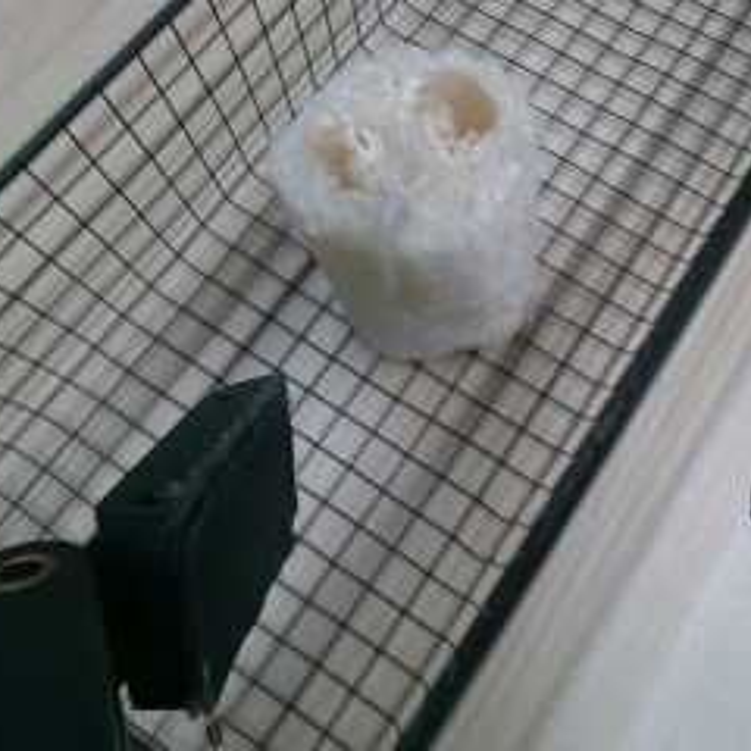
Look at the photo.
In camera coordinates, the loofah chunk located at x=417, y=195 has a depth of 14.0 centimetres.
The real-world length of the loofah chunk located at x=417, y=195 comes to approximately 8.3 centimetres.
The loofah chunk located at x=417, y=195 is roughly 5.7 centimetres across.
